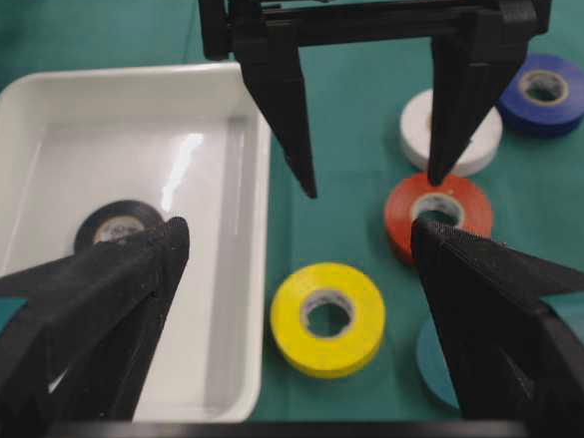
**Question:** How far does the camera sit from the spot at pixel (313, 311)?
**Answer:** Approximately 43.4 cm.

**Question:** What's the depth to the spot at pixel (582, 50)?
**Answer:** It's 54.4 cm away.

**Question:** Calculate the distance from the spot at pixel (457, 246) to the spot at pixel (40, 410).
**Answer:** 8.5 cm

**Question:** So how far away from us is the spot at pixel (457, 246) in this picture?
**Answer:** I'd estimate 13.3 cm.

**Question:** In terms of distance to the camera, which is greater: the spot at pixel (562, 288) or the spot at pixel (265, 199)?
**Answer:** That's the spot at pixel (265, 199).

